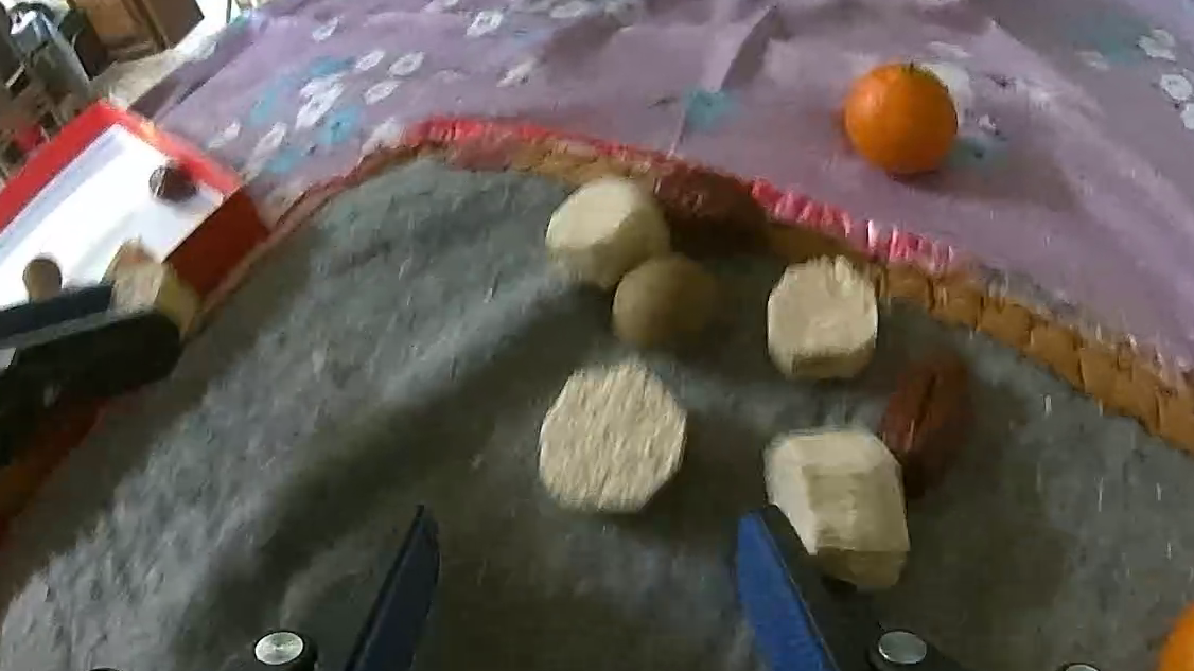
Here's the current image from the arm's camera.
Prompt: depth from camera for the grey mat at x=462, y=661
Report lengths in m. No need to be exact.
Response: Roughly 0.12 m.

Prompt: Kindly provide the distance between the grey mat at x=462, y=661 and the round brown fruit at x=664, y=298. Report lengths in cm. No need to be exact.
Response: About 9 cm apart.

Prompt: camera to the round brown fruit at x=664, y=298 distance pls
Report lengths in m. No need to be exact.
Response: 0.14 m from the camera.

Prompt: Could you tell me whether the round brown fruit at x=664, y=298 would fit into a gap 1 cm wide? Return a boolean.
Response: False

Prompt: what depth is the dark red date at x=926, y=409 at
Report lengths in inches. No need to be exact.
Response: Depth: 4 in.

